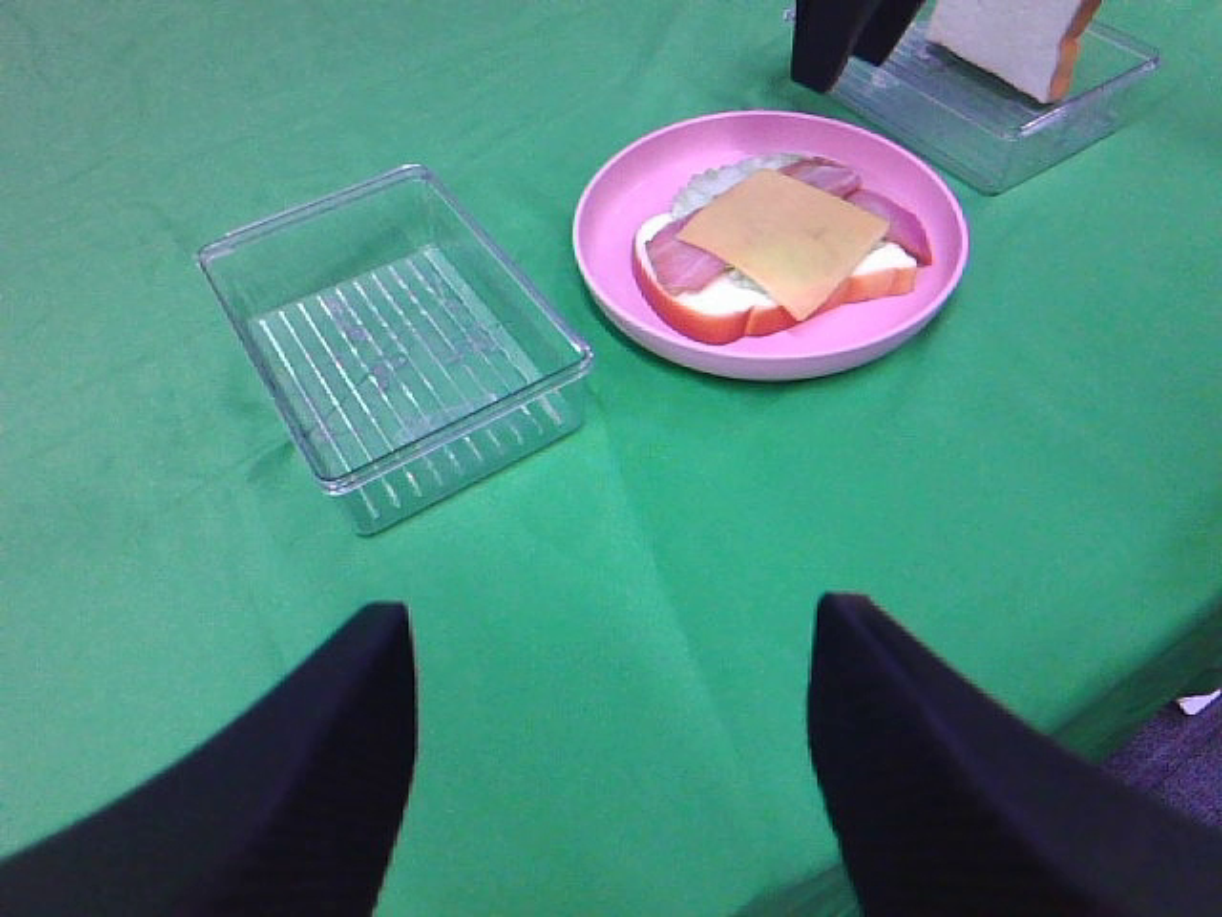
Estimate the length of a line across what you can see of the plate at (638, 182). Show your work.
Physical size: about 21.0 cm
Edges: (573, 245), (967, 245)
Size in pixels = 967 - 573 = 394 px
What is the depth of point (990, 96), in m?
0.638
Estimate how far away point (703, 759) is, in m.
0.358
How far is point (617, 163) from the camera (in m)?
0.555
